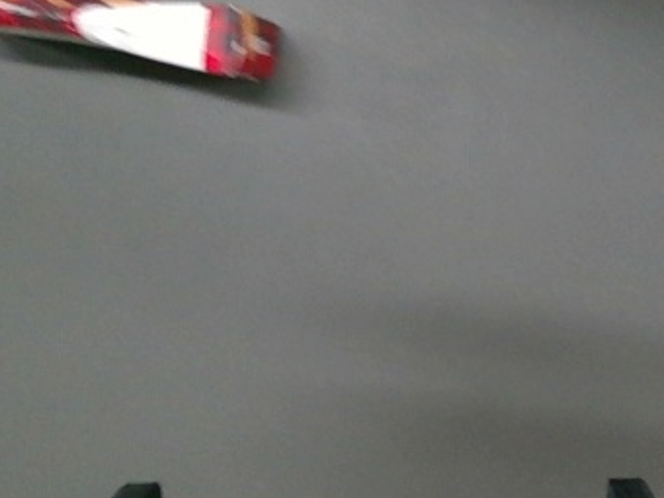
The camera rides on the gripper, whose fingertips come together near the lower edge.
Prompt: Please estimate the fingertips' distance from the whole red cookie box located at (79, 12).
Response: About 15.9 in.

